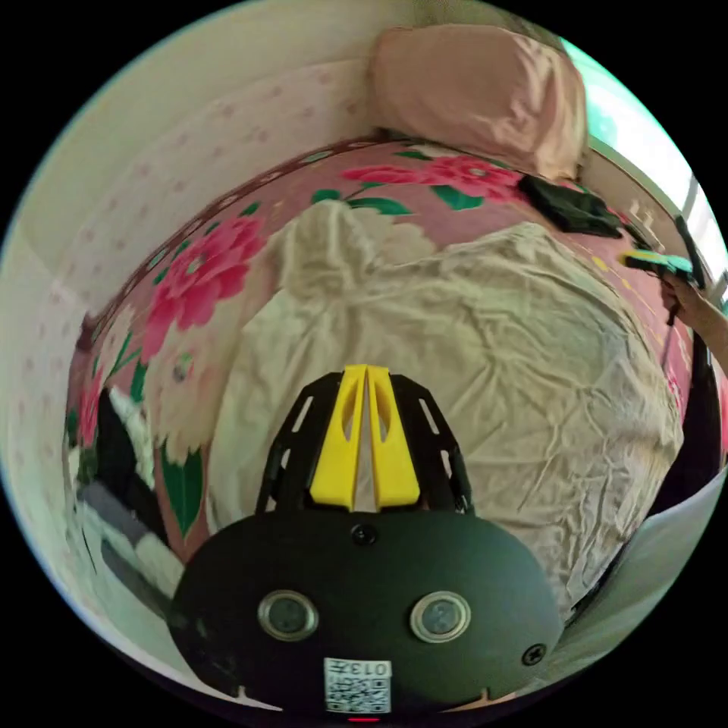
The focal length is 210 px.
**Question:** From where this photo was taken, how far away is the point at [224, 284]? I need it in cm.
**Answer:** 44.1

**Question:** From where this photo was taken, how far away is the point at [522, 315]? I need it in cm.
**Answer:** 27.6

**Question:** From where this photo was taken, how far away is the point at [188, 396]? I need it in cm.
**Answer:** 33.4

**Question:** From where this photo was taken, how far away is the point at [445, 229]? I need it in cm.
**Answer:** 38.6

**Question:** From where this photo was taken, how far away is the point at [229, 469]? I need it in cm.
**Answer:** 22.6

